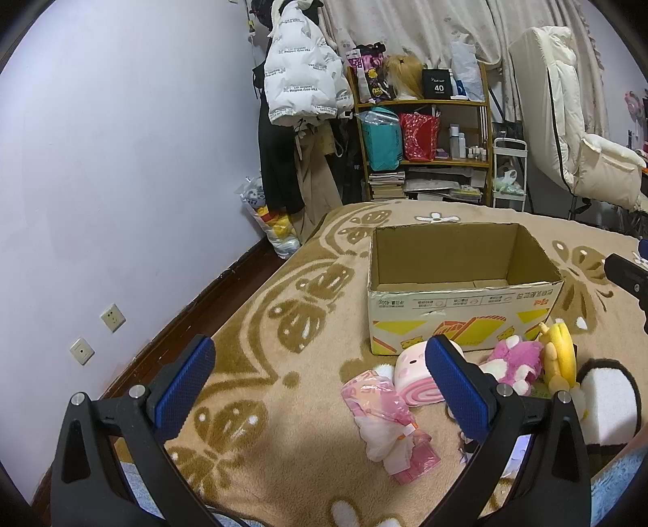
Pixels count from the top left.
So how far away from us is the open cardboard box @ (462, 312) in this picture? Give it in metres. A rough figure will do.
0.23 metres.

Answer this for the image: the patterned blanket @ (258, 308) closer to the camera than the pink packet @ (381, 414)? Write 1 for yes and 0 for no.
0

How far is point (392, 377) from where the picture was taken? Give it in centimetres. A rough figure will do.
27 centimetres.

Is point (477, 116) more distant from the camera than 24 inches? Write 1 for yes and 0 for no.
1

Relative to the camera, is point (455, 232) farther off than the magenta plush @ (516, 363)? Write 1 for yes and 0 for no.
1

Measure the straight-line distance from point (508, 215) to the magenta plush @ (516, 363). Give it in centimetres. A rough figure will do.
54 centimetres.

